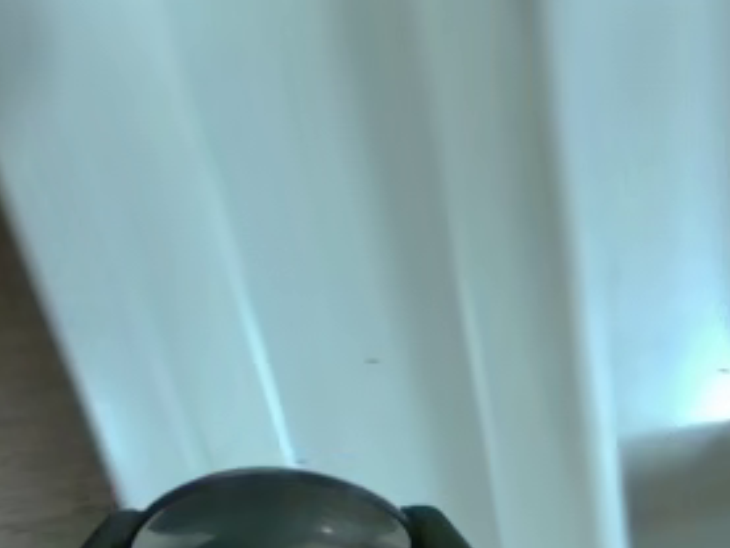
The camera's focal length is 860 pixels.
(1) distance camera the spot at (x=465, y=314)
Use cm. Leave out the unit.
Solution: 20.8
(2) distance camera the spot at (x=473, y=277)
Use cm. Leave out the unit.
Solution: 20.4
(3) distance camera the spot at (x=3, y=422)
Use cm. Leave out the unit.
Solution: 20.7
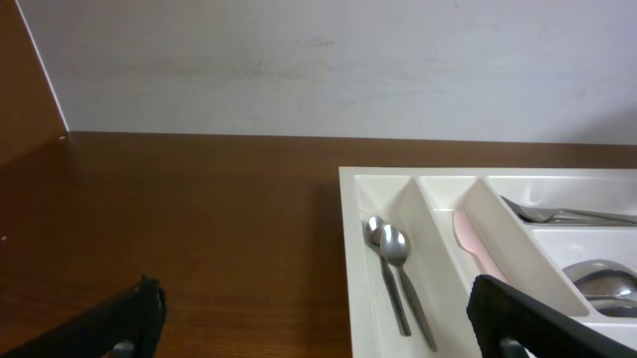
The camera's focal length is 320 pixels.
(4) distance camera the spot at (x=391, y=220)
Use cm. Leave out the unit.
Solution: 40.0
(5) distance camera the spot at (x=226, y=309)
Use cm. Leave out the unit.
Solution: 28.7
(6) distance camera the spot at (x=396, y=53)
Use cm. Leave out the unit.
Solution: 54.1
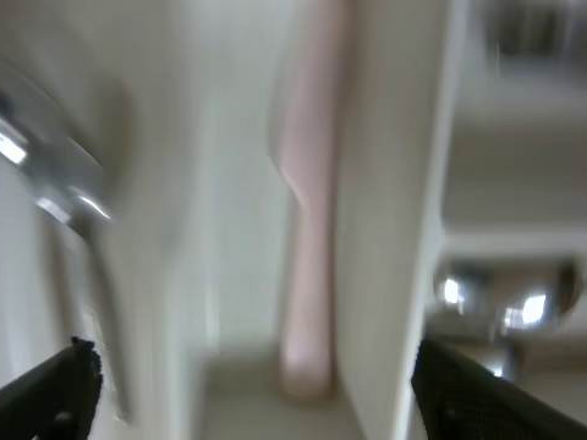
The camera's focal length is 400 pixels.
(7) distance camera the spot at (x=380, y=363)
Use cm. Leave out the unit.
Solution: 15.1
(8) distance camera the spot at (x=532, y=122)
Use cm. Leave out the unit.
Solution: 17.9
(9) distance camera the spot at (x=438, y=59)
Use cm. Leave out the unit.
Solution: 12.0
